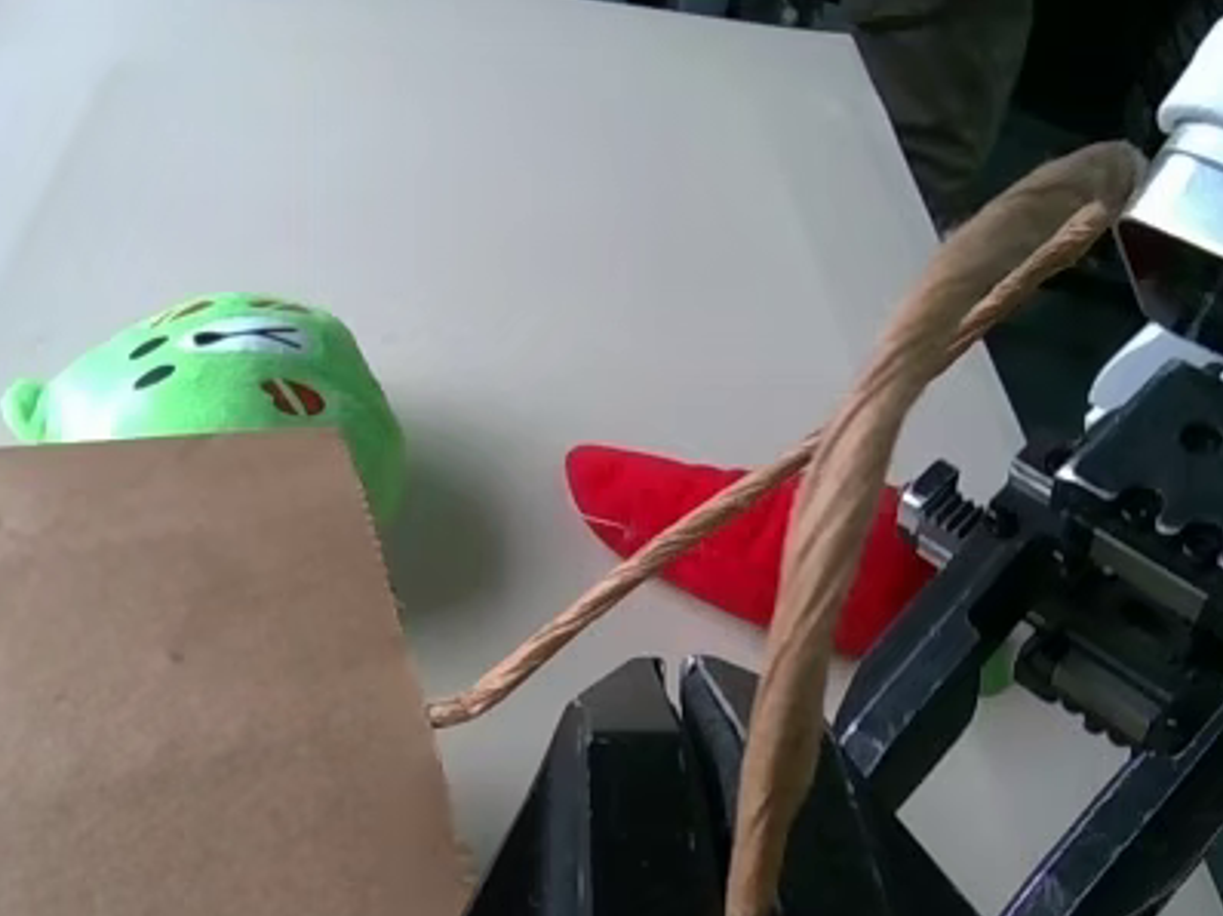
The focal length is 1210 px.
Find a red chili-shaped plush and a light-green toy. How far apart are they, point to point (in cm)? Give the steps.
Red chili-shaped plush: at (628, 496), depth ≈ 30.5 cm
Light-green toy: at (232, 361), depth ≈ 26.0 cm
Gap across the image ≈ 9.0 cm
Depth gap = 30.5 − 26.0 = 4.5 cm
Straight-line distance = √(gap across the image² + depth gap²) = √(9.0² + 4.5²) = 10.1 cm
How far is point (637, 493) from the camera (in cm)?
30.5
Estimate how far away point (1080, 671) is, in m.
0.172
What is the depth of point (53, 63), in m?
0.440
